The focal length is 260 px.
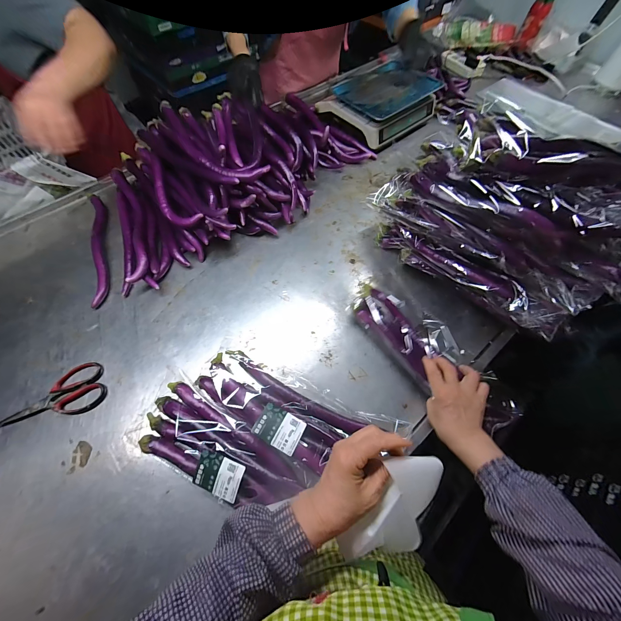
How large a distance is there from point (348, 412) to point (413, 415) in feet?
0.434

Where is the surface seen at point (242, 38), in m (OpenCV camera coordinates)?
(-0.208, -0.838, 0.817)

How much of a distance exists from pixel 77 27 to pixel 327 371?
3.199 feet

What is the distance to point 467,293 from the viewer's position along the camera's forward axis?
2.063 ft

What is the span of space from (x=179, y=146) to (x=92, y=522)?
79.6 cm

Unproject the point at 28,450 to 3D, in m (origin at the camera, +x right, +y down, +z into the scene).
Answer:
(-0.527, 0.262, 0.495)

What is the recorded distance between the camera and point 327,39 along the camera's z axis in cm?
93.0

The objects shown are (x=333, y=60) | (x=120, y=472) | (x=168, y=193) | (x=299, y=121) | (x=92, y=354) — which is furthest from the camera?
(x=333, y=60)

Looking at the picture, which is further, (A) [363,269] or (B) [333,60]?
(B) [333,60]

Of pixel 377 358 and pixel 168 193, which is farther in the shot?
pixel 168 193

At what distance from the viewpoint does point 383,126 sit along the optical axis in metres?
0.845

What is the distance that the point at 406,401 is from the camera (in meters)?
0.538

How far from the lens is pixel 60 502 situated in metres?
0.457

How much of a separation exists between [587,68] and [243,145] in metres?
1.621

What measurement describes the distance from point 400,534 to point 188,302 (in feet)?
1.980

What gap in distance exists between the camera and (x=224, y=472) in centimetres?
43.3

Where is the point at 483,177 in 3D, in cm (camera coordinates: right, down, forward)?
(30.8, -23.6, 47.2)

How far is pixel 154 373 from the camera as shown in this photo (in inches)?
21.94

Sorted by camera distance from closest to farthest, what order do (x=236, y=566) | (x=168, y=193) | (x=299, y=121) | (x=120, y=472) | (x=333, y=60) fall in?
(x=236, y=566) → (x=120, y=472) → (x=168, y=193) → (x=299, y=121) → (x=333, y=60)

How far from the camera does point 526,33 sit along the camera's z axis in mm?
1192

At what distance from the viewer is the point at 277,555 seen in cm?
25.4

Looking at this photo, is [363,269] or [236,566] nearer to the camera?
[236,566]

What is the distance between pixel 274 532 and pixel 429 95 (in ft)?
4.030
